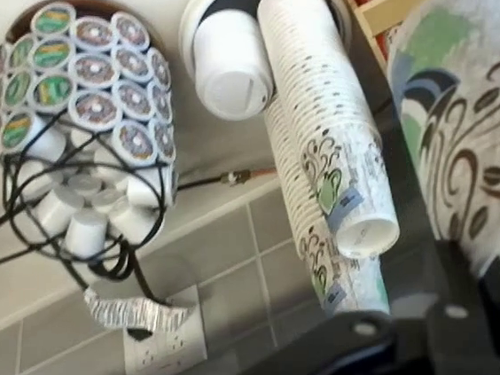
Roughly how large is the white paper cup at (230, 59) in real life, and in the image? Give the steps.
True size ≈ 13.1 cm
Edge pixels: (223, 10), (240, 120)
Apparent size = √((240 − 223)² + (120 − 10)²) = 111 px
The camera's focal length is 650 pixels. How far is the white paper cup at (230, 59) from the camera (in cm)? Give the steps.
Distance = focal length × true size / apparent size = 650 × 13.1 / 111 = 76.7 cm
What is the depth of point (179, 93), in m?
0.863
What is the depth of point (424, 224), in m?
0.808
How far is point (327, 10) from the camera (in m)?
0.771
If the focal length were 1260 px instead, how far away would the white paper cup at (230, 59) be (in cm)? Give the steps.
Distance = focal length × true size / apparent size = 1260 × 13.1 / 111 = 148.7 cm
